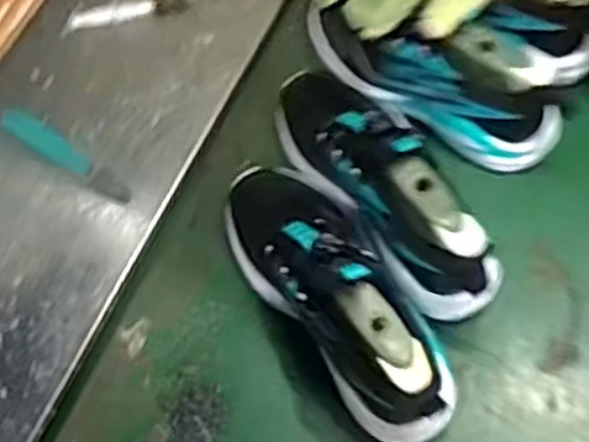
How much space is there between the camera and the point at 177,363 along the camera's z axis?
0.70 meters

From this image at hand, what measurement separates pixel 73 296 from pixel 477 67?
14.95 inches

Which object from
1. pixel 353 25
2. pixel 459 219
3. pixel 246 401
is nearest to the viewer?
pixel 459 219

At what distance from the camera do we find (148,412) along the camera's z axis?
680 mm

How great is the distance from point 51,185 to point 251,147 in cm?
18.5

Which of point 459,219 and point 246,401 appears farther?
point 246,401

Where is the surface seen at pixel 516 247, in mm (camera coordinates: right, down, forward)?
(195, 22, 707)

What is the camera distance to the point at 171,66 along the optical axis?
78.2cm

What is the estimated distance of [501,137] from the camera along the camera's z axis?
689 millimetres

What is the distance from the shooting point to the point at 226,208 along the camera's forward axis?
0.73 meters

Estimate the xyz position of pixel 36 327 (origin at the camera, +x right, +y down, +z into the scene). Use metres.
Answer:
(-0.210, 0.085, 0.685)

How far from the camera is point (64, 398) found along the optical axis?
68.0 cm

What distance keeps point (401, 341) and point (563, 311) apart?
0.18 metres

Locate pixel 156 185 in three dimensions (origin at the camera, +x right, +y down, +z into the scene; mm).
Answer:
(-122, -32, 727)

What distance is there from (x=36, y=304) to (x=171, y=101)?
217mm

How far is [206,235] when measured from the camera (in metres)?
0.73

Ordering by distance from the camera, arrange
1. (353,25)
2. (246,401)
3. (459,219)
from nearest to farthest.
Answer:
1. (459,219)
2. (246,401)
3. (353,25)

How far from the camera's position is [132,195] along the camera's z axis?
722 millimetres

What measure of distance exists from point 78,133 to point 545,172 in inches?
16.78

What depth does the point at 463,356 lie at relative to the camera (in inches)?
26.34

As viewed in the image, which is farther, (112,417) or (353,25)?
(353,25)

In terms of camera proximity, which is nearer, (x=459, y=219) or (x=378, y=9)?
(x=459, y=219)

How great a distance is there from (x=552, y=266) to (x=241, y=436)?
0.29 meters
